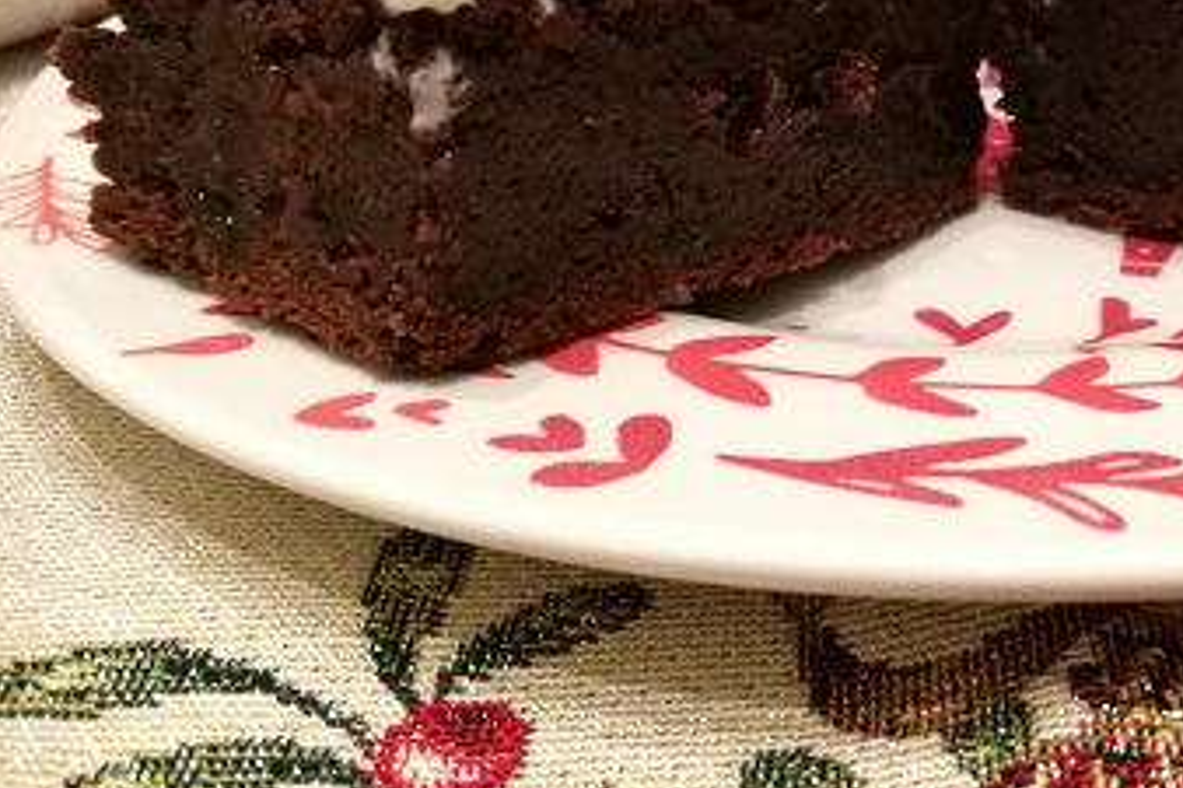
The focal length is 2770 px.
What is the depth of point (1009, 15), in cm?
27.3
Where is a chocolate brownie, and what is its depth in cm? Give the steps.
Pixel: (519, 36)
Opposite edges: (64, 36), (995, 36)
Size in pixels = 995 − 64 = 931 px
Real size ≈ 7.8 cm
Depth = focal length × real size / size in pixels = 2770 × 7.8 / 931 = 23.2 cm
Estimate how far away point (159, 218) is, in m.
0.24
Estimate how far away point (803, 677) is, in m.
0.20
